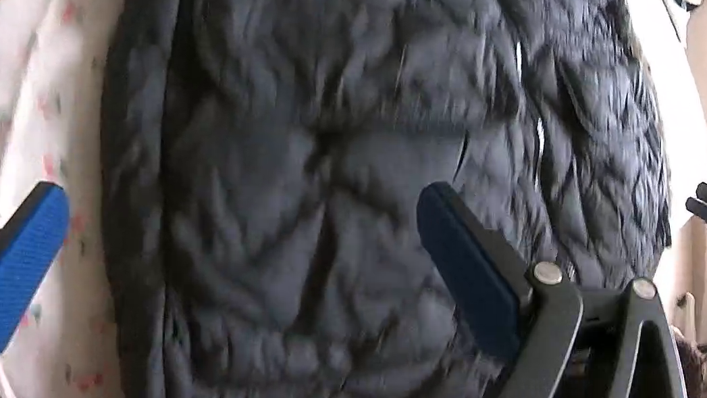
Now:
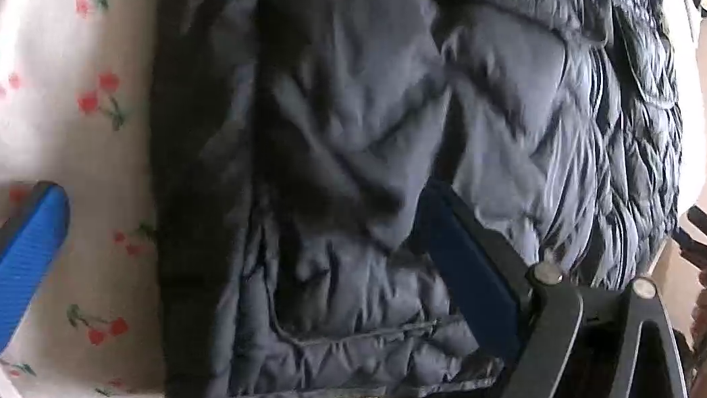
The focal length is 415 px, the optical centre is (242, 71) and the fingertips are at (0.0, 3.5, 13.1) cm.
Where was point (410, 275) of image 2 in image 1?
[306, 341]
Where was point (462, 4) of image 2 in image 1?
[338, 135]
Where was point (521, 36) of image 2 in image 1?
[403, 145]
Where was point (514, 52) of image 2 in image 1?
[394, 162]
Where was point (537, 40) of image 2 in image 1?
[425, 143]
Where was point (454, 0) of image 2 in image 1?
[329, 134]
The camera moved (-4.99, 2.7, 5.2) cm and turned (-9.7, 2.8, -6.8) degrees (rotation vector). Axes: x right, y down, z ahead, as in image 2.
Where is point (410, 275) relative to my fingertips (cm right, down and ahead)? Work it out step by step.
In image 1: (306, 341)
Lens distortion: too large to triangulate
Depth: about 11.4 cm
Right of the camera: about 5.4 cm
Down from the camera: about 6.6 cm
From the fingertips = (right, down, depth) - fingertips = (5.4, 6.6, 11.4) - (0.0, 3.5, 13.1) = (5.4, 3.1, -1.7) cm
Would closing now pinch that exact spot? no
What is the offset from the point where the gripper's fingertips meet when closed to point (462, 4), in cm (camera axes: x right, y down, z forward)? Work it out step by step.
In image 1: (338, 135)
Lens distortion: too large to triangulate
Depth: about 13.9 cm
Right of the camera: about 8.3 cm
Down from the camera: about -2.5 cm
From the fingertips = (right, down, depth) - fingertips = (8.3, -2.5, 13.9) - (0.0, 3.5, 13.1) = (8.3, -6.0, 0.8) cm
Would closing now pinch that exact spot? no
